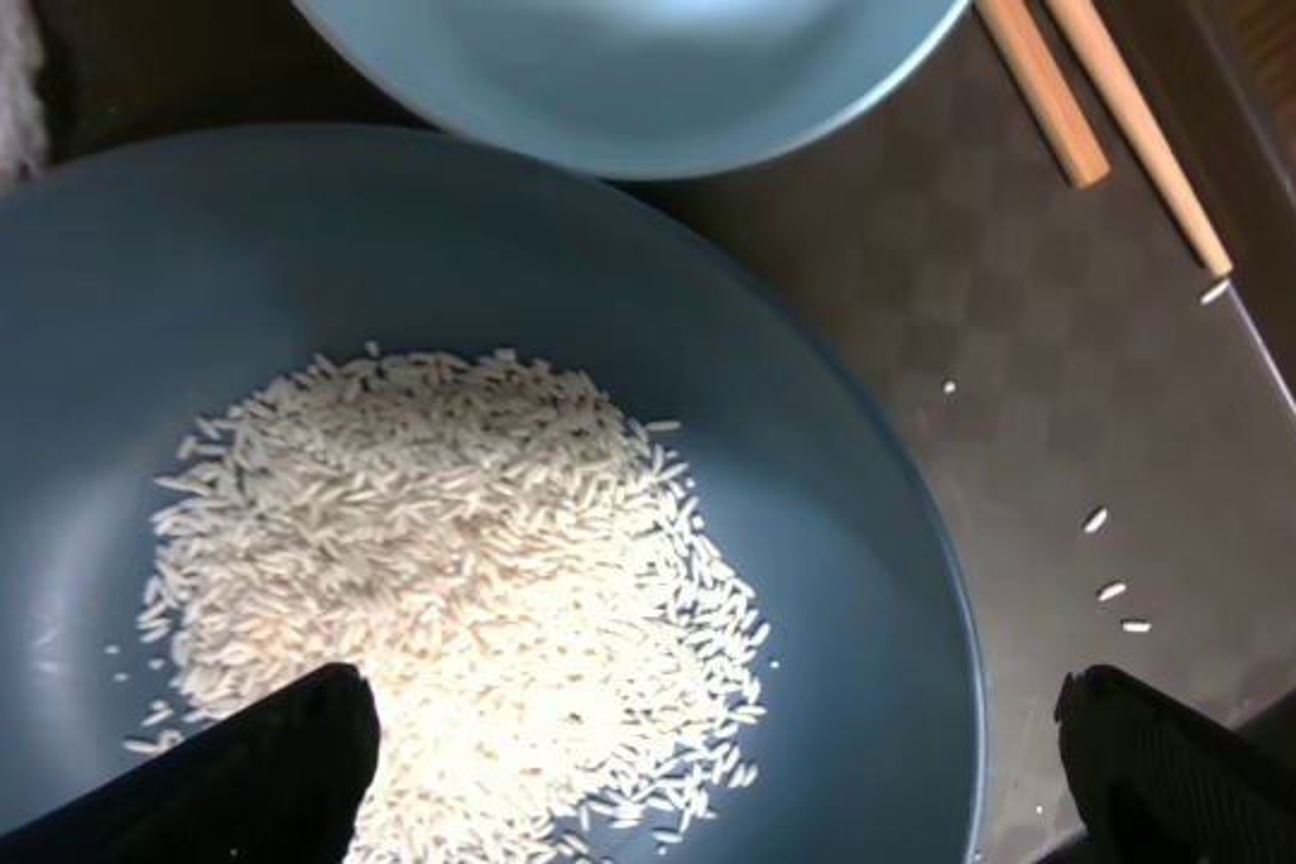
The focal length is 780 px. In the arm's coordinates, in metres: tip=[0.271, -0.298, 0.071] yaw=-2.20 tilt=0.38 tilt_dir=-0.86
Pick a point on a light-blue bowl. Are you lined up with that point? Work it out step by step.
Light-blue bowl: at (627, 87)
Spot straight below the gripper: (680, 561)
Gap right in the image ~ -0.011 m
Gap up in the image ~ 0.098 m
Image right, in the arm's axes = (cos(yaw), sin(yaw)) = (cos(-2.20), sin(-2.20)) = (-0.589, -0.808)
Image up, in the arm's axes = (-sin(yaw), cos(yaw)) = (0.808, -0.589)
Move = gap right * image right + gap up * image up = -0.011 * (-0.589, -0.808) + 0.098 * (0.808, -0.589) = (0.086, -0.049) m
New position = tip + move = (0.271, -0.298) + (0.086, -0.049) = (0.357, -0.347) m
Length of the move = sqrt(0.086**2 + (-0.049)**2) = 0.099 m
Lined up (within 0.02 m)? 0.099 >= 0.02, so no
